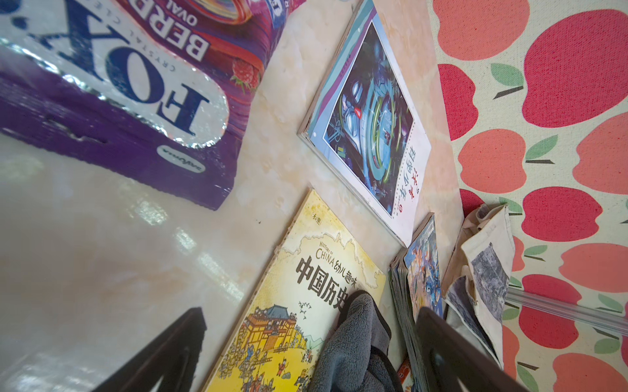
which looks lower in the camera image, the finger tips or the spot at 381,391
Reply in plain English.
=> The spot at 381,391 is lower in the camera image.
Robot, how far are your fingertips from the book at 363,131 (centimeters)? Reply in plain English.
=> The book at 363,131 is located 20.4 centimetres from the end effector's fingertips.
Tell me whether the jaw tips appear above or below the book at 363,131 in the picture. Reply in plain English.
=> The jaw tips appear below the book at 363,131 in the picture.
